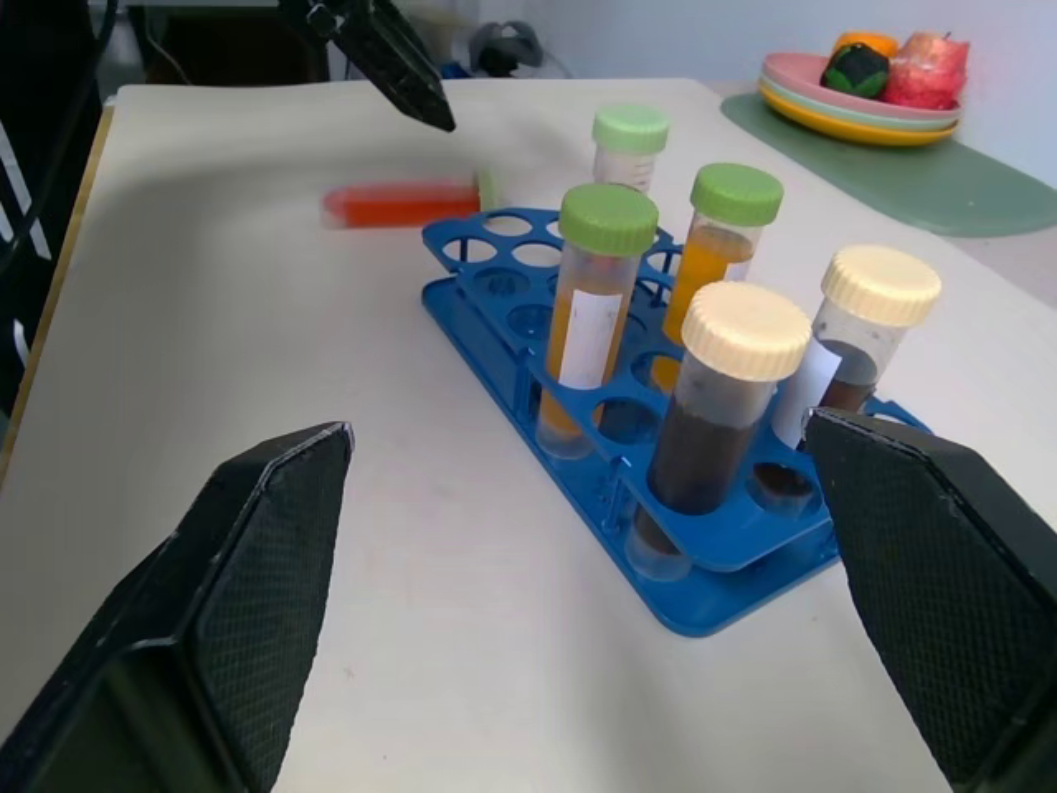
[request] Does the cream cap at (744, 329) measure wider than 6 cm across?
[reply] no
[request] Confirm or deny: the green cap at (606, 218) is wider than 2 cm.
[reply] yes
[request] How far from the camera would you say the cream cap at (744, 329) is (cm)?
[reply] about 17.6 cm
